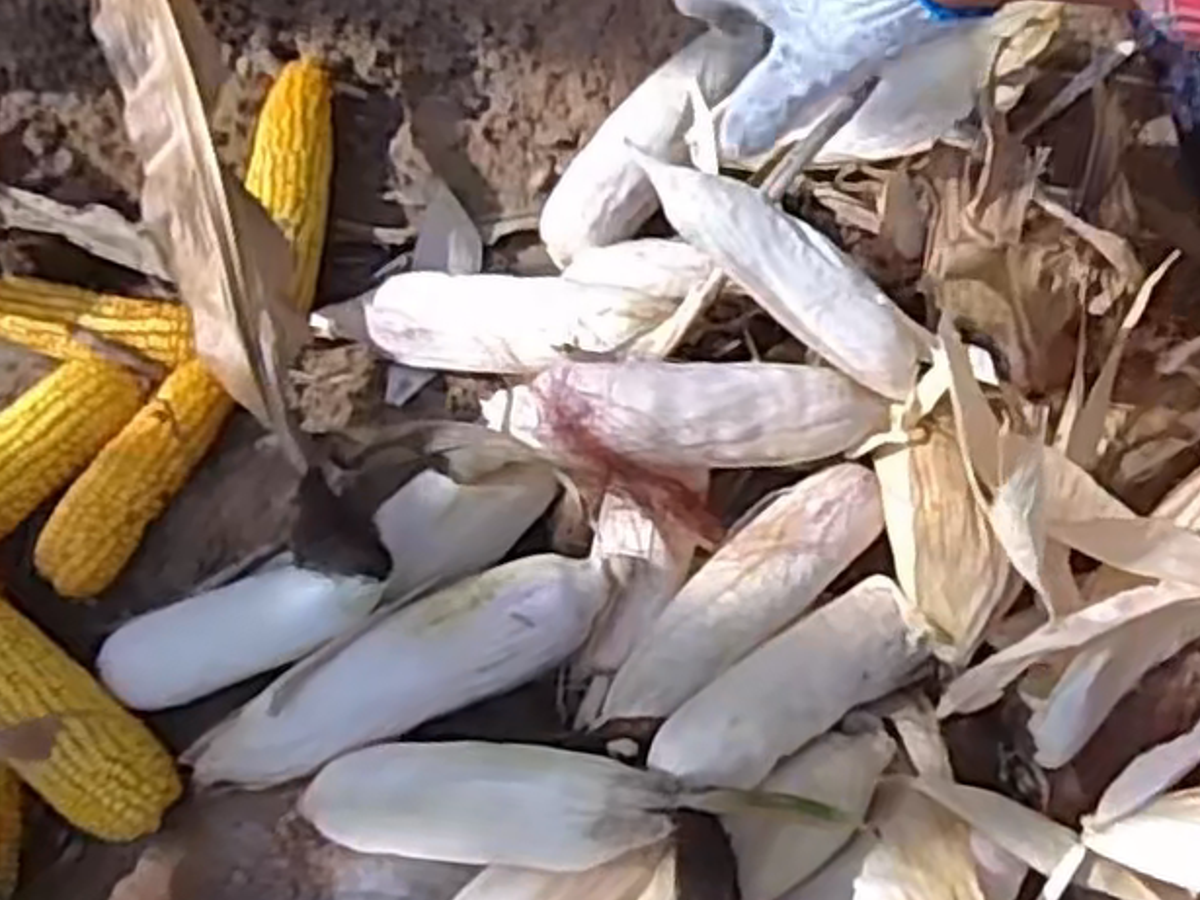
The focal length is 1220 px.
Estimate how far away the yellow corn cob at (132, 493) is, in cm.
68.2
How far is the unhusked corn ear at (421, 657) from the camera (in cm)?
63.1
